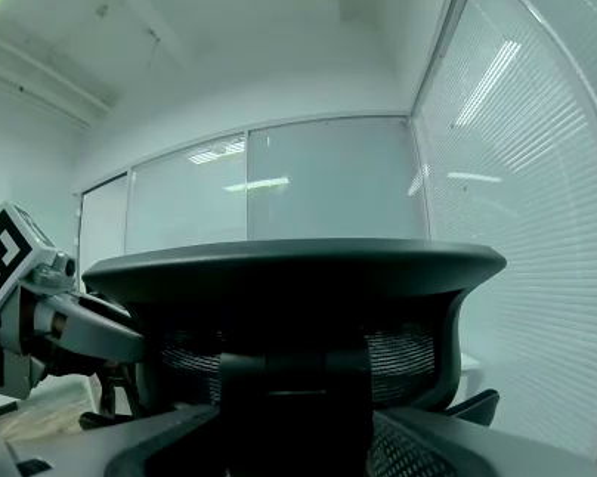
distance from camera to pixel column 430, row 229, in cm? It's 139 centimetres away.
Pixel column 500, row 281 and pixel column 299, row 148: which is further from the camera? I'd go with pixel column 299, row 148.
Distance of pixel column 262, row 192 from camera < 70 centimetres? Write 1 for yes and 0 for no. 0
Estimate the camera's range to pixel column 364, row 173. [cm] Close to 160 centimetres.
